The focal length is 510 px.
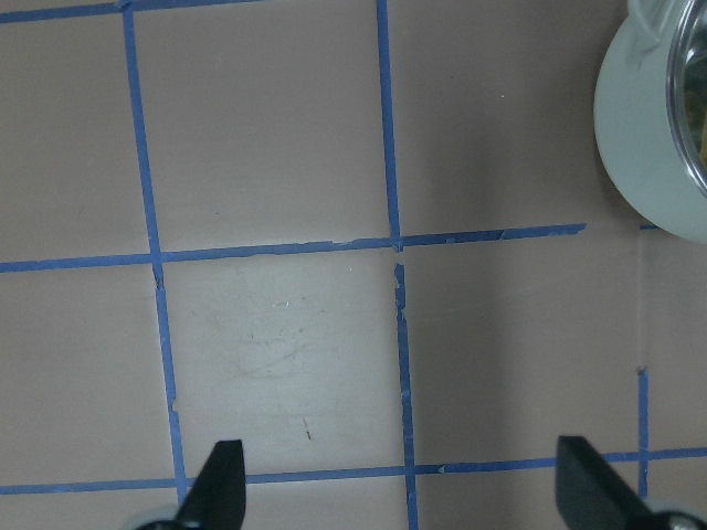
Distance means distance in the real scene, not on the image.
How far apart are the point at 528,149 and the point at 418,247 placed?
14.1 cm

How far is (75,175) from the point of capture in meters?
0.499

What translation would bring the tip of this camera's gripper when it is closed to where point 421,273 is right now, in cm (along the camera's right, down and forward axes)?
(5.1, -4.9, 34.5)

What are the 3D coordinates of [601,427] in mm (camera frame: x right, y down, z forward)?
(249, 168, 522)

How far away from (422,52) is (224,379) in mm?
375

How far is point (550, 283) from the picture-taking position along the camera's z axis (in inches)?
19.84

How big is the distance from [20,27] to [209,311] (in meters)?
0.324

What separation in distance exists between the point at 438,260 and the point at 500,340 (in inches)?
4.09

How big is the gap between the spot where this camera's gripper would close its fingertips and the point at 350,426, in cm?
38.2

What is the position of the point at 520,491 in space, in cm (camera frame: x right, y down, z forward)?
(17.0, 23.8, 53.2)

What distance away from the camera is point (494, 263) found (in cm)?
50.2

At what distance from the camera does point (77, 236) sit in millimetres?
506

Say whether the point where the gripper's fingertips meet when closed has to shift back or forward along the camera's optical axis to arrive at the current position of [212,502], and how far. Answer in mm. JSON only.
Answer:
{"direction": "back", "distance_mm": 45}

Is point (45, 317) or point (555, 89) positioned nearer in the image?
point (555, 89)

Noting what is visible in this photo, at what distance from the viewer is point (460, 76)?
0.480m

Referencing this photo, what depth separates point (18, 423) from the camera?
533mm

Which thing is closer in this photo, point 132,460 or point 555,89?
point 555,89

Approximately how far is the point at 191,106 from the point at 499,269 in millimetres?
338

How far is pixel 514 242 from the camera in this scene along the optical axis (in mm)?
500

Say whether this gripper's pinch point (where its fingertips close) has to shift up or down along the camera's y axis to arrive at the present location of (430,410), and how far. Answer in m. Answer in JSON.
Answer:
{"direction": "down", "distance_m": 0.091}

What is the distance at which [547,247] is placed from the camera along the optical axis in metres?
0.500

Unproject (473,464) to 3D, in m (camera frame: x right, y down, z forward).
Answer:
(0.119, 0.208, 0.529)

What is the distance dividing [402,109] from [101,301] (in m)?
0.355

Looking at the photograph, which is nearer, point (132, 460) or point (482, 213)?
point (482, 213)

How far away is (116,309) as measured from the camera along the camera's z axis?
51.5 centimetres
